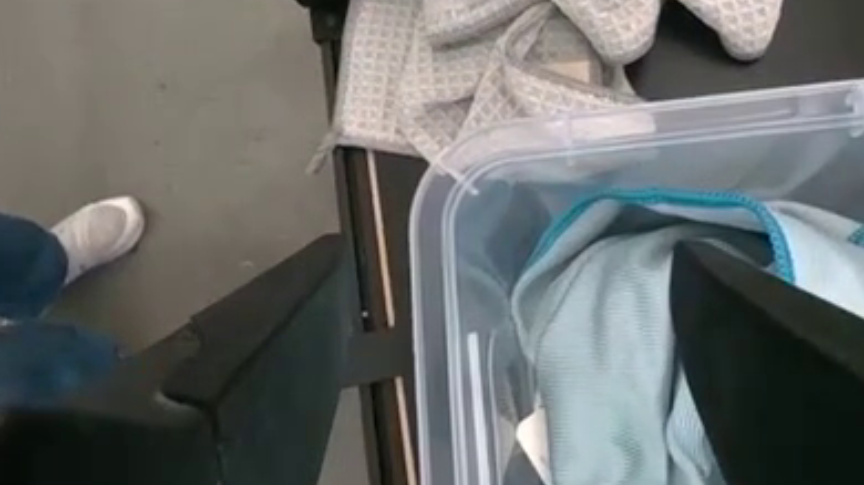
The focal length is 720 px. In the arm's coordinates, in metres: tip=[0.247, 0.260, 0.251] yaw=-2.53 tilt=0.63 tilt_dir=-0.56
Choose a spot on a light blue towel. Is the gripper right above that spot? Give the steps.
Light blue towel: pixel (625, 335)
Going straight down, the gripper lands at: (601, 283)
Error right in the image: about 0.007 m
Error up in the image: about -0.017 m
Image right, in the arm's axes = (cos(yaw), sin(yaw)) = (cos(-2.53), sin(-2.53)) = (-0.819, -0.574)
Image up, in the arm's axes = (-sin(yaw), cos(yaw)) = (0.574, -0.819)
Move = error right * image right + error up * image up = 0.007 * (-0.819, -0.574) + (-0.017) * (0.574, -0.819) = (-0.015, 0.010) m
Goal = tip + move = (0.247, 0.260) + (-0.015, 0.010) = (0.232, 0.270) m
Distance to move = sqrt((-0.015)^2 + 0.010^2) = 0.018 m
Lined up (within 0.02 m)? 0.018 < 0.02, so yes
